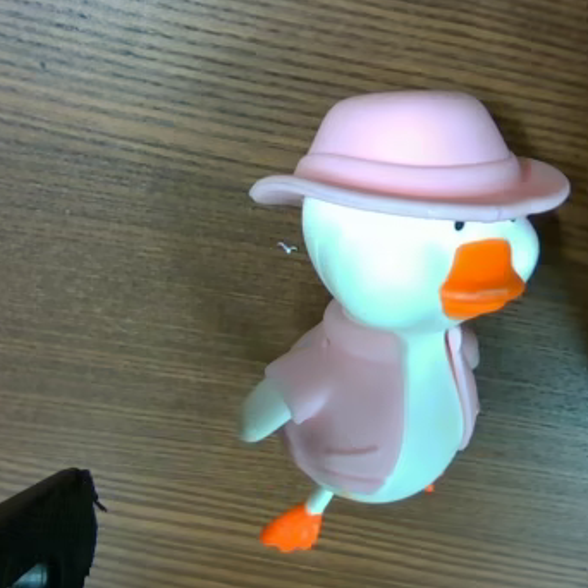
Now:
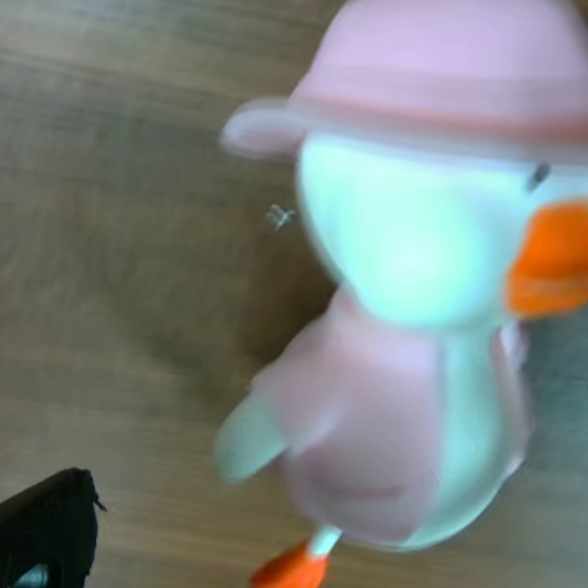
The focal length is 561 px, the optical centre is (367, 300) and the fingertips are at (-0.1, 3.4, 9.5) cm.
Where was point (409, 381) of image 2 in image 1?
[381, 368]
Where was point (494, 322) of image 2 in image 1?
[439, 324]
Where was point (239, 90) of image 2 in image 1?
[258, 158]
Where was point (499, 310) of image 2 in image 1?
[440, 315]
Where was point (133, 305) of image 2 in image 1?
[168, 317]
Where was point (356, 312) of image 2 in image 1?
[344, 316]
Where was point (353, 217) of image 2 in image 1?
[339, 252]
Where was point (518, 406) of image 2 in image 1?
[465, 390]
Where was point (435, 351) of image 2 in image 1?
[399, 345]
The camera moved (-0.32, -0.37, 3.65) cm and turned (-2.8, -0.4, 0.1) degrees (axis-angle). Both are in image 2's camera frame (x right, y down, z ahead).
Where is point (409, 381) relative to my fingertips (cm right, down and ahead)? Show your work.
In image 1: (381, 368)
Lens distortion: small
Corrected for the turn = (381, 368) rotated by (2.8, 0.4, -0.1) degrees = (385, 340)
Disparity in y = 340 - 381 = -41 px
Pixels from centre = 340 - 300 = 40 px
Depth = (focal length * move down - pixels from centre * move ahead) / disparity = (561 * (-0.37) - 40 * 3.65) / (-41) = (-207.57 - 146) / (-41) = -353.57 / (-41) = 8.6 cm
Right of the camera = (x - centre x) * depth / focal length = (409 - 367) * 8.6 / 561 = 0.6 cm
Down from the camera = (y - centre y) * depth / focal length = (381 - 300) * 8.6 / 561 = 1.2 cm
From the fingertips = (right, down, depth) - fingertips = (0.6, 1.2, 8.6) - (-0.1, 3.4, 9.5) = (0.7, -2.2, -0.9) cm
Would closing now pinch that exact spot? no
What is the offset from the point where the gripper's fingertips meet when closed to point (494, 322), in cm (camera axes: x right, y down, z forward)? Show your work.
In image 1: (439, 324)
Lens distortion: small
Corrected for the turn = (439, 324) rotated by (2.8, 0.4, -0.1) degrees = (443, 296)
Disparity in x = 443 - 494 = -51 px
Pixels from centre = 443 - 367 = 76 px
Depth = (focal length * move right - pixels from centre * move ahead) / disparity = (561 * (-0.32) - 76 * 3.65) / (-51) = (-179.52 - 277.4) / (-51) = -456.92 / (-51) = 9.0 cm
Right of the camera = (x - centre x) * depth / focal length = (494 - 367) * 9.0 / 561 = 2.0 cm
Down from the camera = (y - centre y) * depth / focal length = (322 - 300) * 9.0 / 561 = 0.4 cm
From the fingertips = (right, down, depth) - fingertips = (2.0, 0.4, 9.0) - (-0.1, 3.4, 9.5) = (2.1, -3.0, -0.5) cm
Would closing now pinch that exact spot? no
